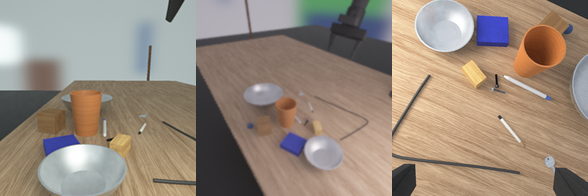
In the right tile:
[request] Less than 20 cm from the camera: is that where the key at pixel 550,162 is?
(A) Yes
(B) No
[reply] (B)
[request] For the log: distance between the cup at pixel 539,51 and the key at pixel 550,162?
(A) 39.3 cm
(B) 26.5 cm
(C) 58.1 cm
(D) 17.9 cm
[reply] (B)
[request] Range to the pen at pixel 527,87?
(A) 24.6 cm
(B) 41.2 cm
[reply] (B)
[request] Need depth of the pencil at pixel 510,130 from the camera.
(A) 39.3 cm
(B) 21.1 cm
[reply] (A)
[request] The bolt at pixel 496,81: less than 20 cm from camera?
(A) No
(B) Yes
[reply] (A)
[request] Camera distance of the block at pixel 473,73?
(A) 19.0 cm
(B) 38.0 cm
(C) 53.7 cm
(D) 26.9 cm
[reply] (B)
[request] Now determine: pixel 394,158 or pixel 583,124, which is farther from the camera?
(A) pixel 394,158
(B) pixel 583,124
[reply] (B)
